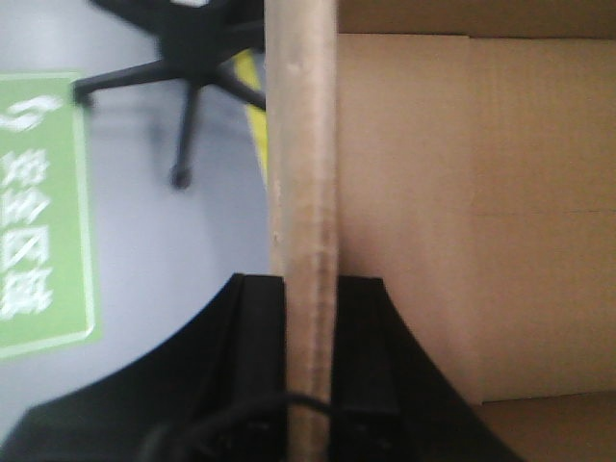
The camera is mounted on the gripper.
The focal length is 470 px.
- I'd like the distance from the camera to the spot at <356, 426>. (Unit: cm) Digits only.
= 8
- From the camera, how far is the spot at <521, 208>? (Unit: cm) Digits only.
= 32
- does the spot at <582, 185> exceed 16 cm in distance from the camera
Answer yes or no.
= yes
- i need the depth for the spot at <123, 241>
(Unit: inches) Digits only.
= 44
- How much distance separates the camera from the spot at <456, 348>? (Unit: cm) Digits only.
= 31
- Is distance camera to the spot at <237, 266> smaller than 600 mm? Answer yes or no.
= no
